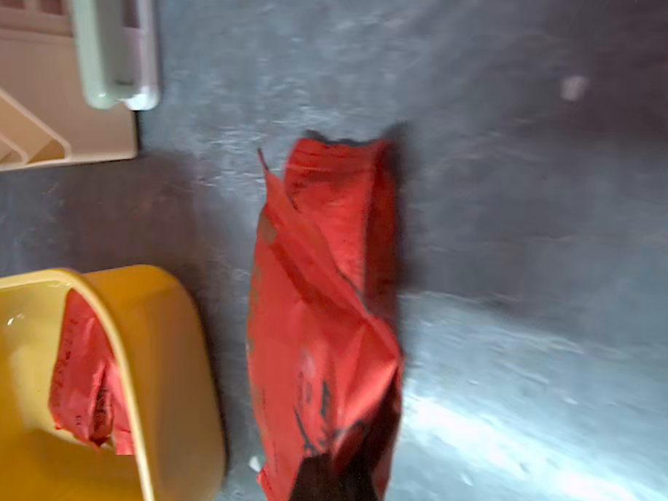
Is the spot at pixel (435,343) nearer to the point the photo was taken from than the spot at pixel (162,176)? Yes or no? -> Yes
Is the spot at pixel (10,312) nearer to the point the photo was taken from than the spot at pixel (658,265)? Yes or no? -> No
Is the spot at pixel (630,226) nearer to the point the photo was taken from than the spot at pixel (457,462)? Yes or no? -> Yes
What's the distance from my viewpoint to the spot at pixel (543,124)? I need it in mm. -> 161 mm
